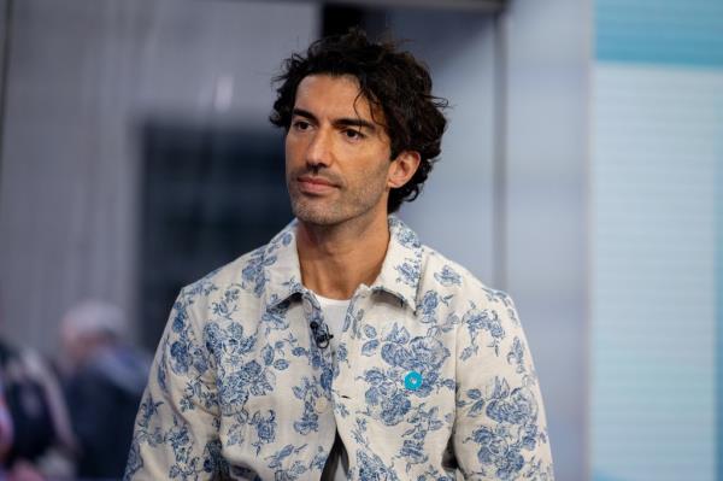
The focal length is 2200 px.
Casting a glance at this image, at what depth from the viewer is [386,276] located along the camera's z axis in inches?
161

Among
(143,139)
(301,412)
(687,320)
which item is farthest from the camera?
(143,139)

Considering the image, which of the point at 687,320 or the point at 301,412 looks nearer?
the point at 301,412

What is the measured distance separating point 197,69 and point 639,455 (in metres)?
2.10

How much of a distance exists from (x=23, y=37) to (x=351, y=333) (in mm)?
3449

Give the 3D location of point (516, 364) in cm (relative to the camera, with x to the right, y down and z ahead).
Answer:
(28, 23, 403)

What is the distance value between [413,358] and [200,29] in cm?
361

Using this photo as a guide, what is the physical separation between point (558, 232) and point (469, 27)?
4.34 ft

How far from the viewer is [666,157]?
20.6 ft

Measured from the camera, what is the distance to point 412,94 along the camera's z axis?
430cm

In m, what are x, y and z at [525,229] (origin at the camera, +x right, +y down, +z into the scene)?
(0.55, -0.04, 7.31)

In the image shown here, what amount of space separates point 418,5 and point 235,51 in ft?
2.26

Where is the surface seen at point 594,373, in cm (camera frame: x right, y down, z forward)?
(68, 39, 642)

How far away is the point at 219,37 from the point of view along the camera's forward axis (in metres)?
7.44

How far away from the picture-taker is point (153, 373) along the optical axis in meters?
4.21

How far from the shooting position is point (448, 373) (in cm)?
397

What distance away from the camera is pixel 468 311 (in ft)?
13.3

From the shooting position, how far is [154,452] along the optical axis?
161 inches

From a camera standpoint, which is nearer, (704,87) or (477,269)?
(704,87)

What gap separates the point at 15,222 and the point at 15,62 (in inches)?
20.7

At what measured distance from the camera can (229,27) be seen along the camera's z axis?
24.5ft

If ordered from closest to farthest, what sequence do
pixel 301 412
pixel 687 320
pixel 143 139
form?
pixel 301 412 → pixel 687 320 → pixel 143 139

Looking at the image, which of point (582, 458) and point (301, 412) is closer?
point (301, 412)
